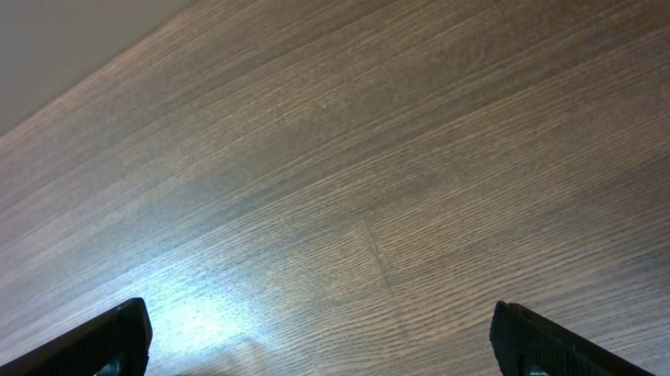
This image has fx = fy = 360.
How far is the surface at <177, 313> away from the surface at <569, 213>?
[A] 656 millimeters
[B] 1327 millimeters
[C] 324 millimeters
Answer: C
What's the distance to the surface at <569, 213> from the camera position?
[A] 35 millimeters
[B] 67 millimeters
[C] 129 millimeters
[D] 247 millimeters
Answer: D
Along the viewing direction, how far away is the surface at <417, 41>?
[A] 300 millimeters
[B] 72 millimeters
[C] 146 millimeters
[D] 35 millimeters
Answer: A
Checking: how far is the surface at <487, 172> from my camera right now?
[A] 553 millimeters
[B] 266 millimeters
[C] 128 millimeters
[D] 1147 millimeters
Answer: B
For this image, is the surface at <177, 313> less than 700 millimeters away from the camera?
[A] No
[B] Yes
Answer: B
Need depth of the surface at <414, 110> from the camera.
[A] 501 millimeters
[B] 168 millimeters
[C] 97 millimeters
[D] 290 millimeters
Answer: D
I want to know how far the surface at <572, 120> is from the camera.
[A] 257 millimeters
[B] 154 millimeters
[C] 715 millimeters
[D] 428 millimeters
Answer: A
